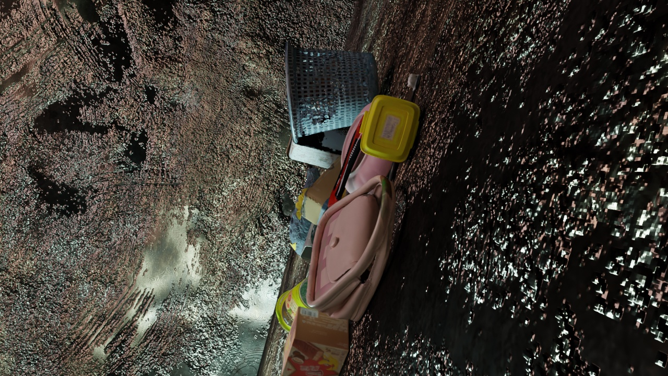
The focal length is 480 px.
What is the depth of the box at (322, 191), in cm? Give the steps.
Edges: (339, 158), (305, 218)
Actual span ~ 14.8 cm
Apparent span = sqrt((339 - 305)**2 + (218 - 158)**2) = 69 px
Distance from the camera = focal length * actual span / apparent span = 480 * 14.8 / 69 = 103.0 cm
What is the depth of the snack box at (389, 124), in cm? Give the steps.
Edges: (396, 97), (381, 159)
Actual span ~ 9.6 cm
Apparent span = sqrt((396 - 381)**2 + (159 - 97)**2) = 64 px
Distance from the camera = focal length * actual span / apparent span = 480 * 9.6 / 64 = 72.0 cm
